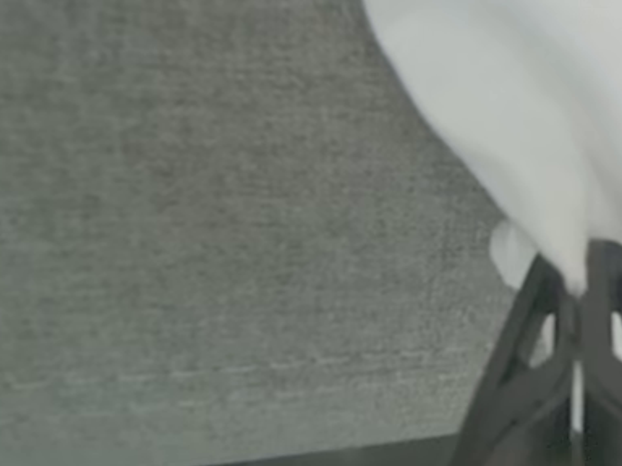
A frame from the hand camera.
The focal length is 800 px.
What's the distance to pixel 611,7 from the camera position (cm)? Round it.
9 cm

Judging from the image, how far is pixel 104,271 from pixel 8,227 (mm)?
12 mm

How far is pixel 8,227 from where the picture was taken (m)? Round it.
0.11 m

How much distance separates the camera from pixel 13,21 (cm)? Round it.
10 cm

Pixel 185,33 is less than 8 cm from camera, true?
no

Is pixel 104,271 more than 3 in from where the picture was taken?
yes

